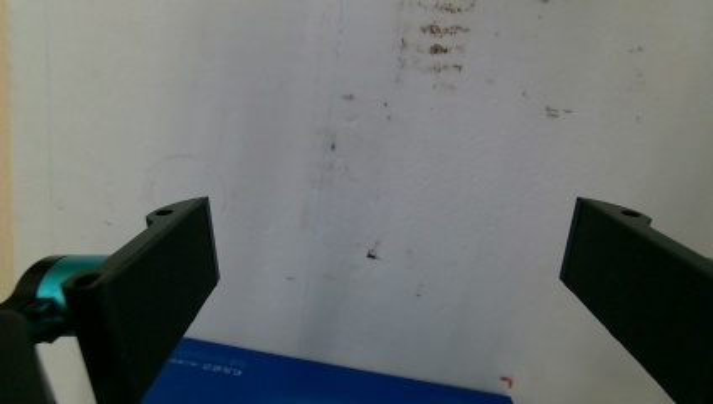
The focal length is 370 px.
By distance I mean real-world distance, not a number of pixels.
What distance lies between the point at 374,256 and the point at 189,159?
137 millimetres

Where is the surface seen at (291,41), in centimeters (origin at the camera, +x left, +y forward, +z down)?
(3.9, 22.1, -9.8)

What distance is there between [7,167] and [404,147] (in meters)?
0.262

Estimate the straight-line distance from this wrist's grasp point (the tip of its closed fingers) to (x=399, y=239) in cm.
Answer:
13.5

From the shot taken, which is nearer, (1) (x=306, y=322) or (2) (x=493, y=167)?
(2) (x=493, y=167)

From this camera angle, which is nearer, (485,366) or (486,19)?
(486,19)

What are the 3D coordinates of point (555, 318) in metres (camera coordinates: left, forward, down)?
(-0.138, 0.251, 0.081)

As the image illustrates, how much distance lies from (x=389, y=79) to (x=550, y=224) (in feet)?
0.461

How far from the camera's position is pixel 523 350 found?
256 mm

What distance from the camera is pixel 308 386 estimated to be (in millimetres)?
236

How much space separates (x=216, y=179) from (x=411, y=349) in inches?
7.00

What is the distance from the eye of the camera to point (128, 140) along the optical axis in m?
0.235

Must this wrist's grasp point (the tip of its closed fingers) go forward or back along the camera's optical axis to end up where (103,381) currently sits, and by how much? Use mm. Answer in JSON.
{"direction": "back", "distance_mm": 52}

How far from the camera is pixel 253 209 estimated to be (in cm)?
24.2

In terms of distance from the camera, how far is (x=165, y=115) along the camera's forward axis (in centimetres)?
23.2

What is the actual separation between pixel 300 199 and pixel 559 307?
0.191 metres

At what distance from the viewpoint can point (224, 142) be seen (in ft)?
0.767

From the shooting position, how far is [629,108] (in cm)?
22.3

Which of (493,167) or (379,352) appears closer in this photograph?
(493,167)

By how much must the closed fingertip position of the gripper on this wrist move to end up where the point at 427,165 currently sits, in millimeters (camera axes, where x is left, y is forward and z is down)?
(-36, 122, -25)

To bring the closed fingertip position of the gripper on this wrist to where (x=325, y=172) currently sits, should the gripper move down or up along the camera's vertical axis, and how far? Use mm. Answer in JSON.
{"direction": "up", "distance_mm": 21}

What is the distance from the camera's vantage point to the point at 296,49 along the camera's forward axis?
0.222m

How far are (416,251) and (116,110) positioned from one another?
0.703ft

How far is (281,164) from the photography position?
235 mm

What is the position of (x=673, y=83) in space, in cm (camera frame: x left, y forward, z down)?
(-19.2, 22.0, -7.2)
